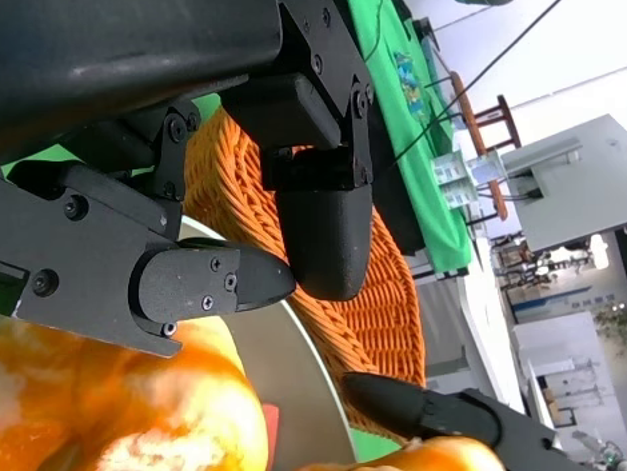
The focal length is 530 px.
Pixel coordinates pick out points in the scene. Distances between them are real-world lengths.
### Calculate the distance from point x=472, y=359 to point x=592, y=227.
It comes to 435mm.

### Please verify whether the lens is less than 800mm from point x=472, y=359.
No.

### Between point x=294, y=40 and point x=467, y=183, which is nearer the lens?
The nearer one is point x=294, y=40.

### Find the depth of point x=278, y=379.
Estimated at 269mm.

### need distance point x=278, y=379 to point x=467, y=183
About 802mm, straight-line.

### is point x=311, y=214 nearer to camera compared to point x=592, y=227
Yes.

